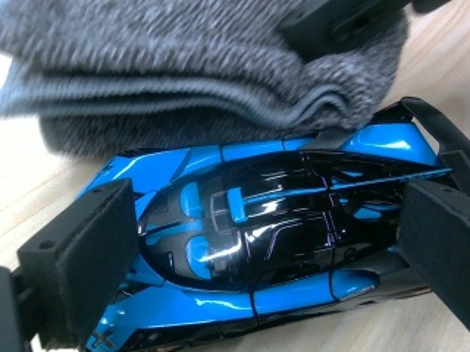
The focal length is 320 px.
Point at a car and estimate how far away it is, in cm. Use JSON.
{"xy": [268, 214], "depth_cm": 9.4}
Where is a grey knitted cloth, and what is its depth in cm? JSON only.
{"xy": [157, 74], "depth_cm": 9.9}
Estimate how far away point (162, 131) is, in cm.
12.0
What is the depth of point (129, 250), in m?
0.095
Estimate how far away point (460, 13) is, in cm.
22.1
